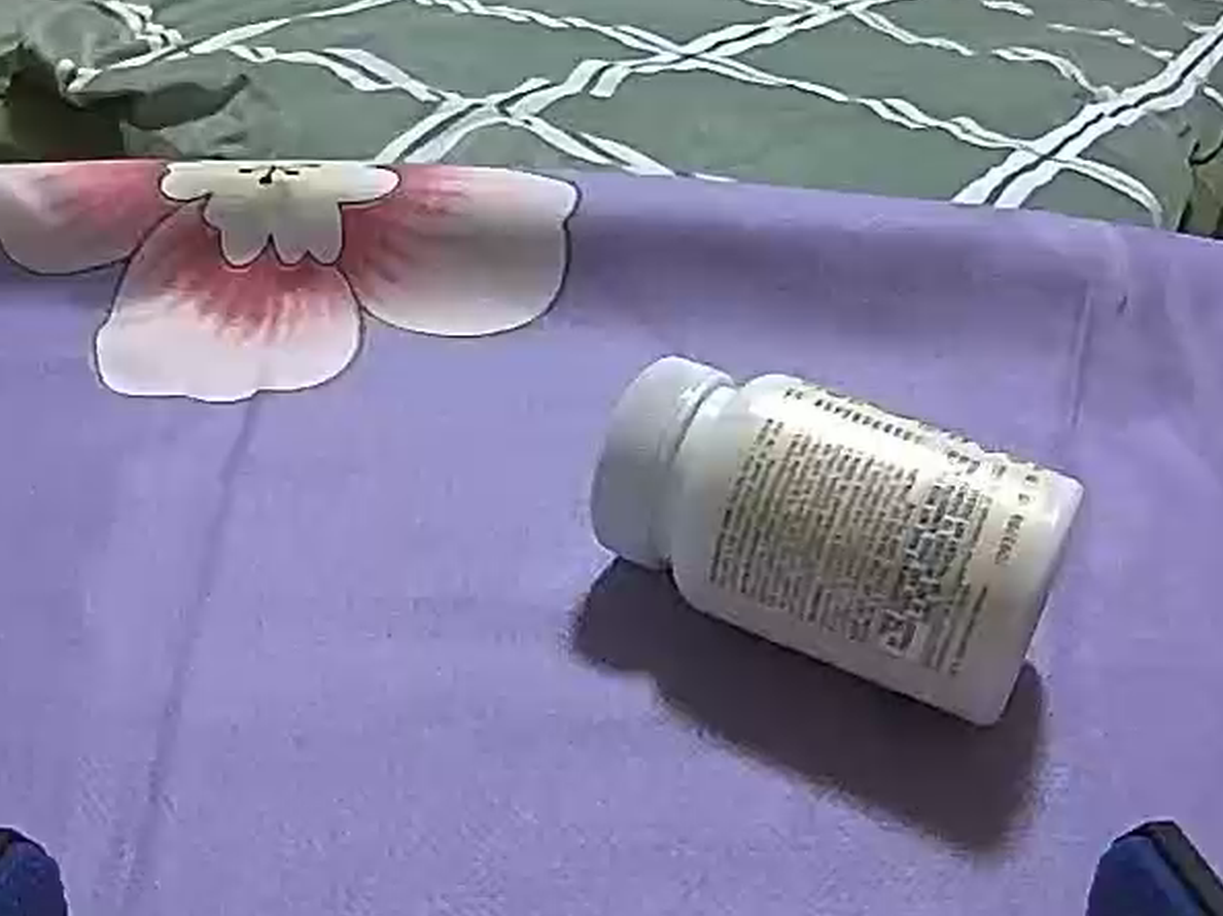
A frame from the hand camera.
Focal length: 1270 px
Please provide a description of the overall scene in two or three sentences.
A white bottle with a printed label lies on its side on a purple cloth decorated with a pink and white flower, casting a dark shadow. Behind it is green fabric with a pattern of crossing white lines. Dark blue tips are partly visible at the two lower corners of the image.

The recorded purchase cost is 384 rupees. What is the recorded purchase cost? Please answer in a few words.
384 rupees

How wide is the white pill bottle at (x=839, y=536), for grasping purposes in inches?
About 1.8 in

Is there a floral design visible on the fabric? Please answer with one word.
Yes

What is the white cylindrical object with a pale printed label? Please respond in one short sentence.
It is a plastic bottle with a screw cap, resembling a pill bottle.

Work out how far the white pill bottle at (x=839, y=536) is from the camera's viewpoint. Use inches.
About 8.3 in

